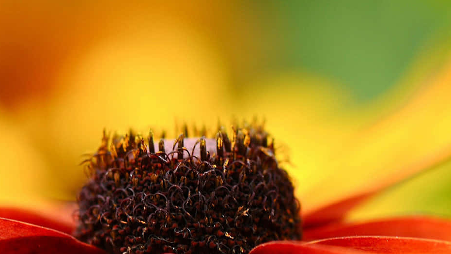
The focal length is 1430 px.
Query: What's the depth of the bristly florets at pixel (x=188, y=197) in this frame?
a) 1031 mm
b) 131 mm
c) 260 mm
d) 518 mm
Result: b
